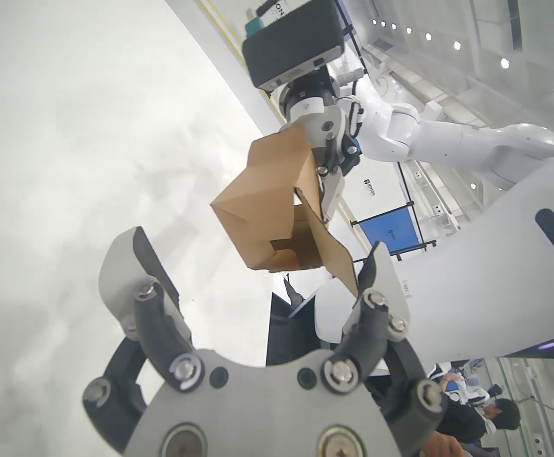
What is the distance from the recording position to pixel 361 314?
78 mm

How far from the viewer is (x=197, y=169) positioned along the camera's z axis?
0.370 m

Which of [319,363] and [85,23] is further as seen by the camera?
[85,23]

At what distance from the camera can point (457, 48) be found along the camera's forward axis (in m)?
3.733

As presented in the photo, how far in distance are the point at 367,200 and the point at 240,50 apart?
2988 mm

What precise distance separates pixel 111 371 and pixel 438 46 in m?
7.109

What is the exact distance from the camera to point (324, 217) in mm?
192

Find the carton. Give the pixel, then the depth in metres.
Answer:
[264,204], 0.156 metres

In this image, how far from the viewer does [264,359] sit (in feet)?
1.167

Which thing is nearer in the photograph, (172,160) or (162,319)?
(162,319)

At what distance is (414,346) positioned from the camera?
1.210ft

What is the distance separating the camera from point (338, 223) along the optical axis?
341.8cm

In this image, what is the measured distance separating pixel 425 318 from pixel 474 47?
6.028 m

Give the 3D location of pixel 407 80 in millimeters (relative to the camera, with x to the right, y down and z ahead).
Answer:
(3639, -3868, 4976)

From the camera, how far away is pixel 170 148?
333mm

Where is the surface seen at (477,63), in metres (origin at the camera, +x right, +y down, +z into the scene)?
(4.163, -3.296, 3.523)

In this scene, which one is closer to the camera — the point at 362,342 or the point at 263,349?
the point at 362,342

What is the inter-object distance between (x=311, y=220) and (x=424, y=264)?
1.257ft
